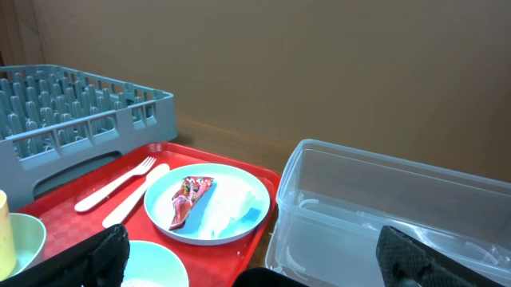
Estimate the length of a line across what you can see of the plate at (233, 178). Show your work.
Physical span ≈ 17.7 cm
Opposite edges: (144, 204), (269, 204)
Apparent span = 269 - 144 = 125 px
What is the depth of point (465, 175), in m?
0.350
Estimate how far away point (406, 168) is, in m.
0.372
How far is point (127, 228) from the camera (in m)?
0.337
